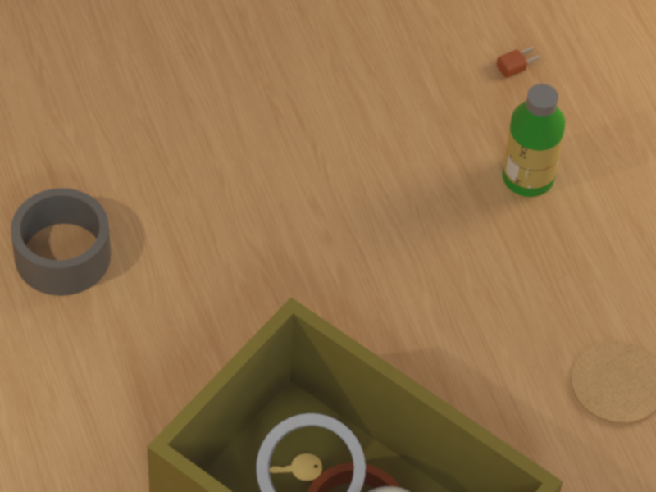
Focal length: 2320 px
Prompt: Need depth of the plug at <514, 62> from the camera. I need it in feet.
Response: The camera is 7.9 feet from the plug at <514, 62>.

Prompt: Does the gap between the lens and the bottle at <534, 143> exceed 11 feet? (yes/no)
Response: No.

Prompt: So how far away from us is the key at <302, 468> in this picture? I need it in feet.
Response: 7.0 feet from the camera.

Prompt: What's the length of the vector from the key at <302, 468> to the plug at <514, 62>? I need it in feet.
Response: The distance is about 1.7 feet.

Prompt: Tell me the distance between the camera and the spot at pixel <457, 450>. I need it in feet.
Response: Roughly 6.8 feet.

Prompt: How far is it from the bottle at <534, 143> over to the spot at pixel <360, 349>? I need it in feet.
Response: Best guess: 1.0 feet.

Prompt: What is the depth value of the spot at pixel <20, 266>? I need it in feet.
Response: It's roughly 7.3 feet from the lens.

